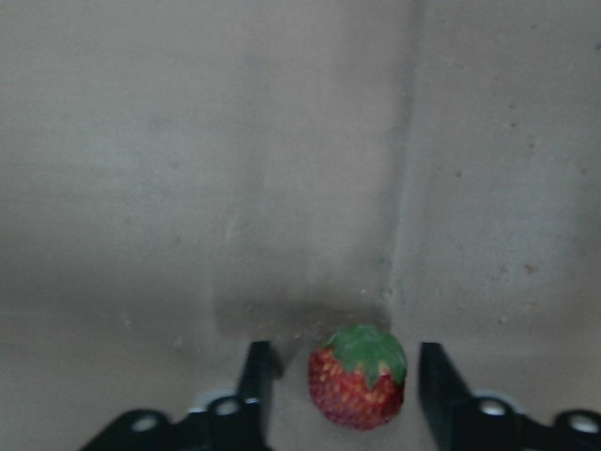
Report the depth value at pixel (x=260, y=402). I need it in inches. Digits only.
4.6
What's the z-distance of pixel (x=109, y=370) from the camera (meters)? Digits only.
0.138
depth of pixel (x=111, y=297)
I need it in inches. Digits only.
5.3
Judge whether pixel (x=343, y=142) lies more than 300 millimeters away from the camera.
nope
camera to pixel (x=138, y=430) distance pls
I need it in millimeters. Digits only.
102
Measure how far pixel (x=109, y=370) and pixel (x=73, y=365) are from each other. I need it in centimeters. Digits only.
1.1
